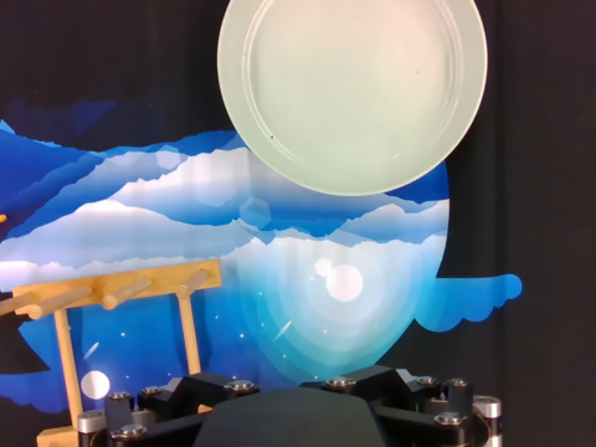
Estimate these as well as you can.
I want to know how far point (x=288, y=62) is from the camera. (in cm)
Close to 43.9 cm.
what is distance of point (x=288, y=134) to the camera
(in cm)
Roughly 44.0 cm from the viewpoint.
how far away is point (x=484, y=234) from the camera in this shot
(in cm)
It's roughly 44.8 cm from the lens.
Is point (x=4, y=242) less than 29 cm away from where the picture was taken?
No.
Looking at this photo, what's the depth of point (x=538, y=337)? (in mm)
I'd say 450 mm.
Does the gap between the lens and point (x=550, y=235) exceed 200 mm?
Yes.
